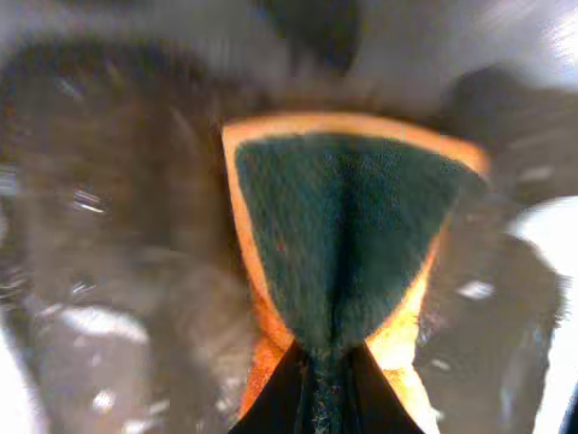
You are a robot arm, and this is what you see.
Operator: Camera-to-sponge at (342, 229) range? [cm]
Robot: 8.2 cm
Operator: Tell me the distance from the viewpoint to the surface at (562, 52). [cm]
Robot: 8.2 cm
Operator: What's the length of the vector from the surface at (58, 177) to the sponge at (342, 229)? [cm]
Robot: 6.5 cm
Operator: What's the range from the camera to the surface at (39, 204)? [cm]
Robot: 9.4 cm
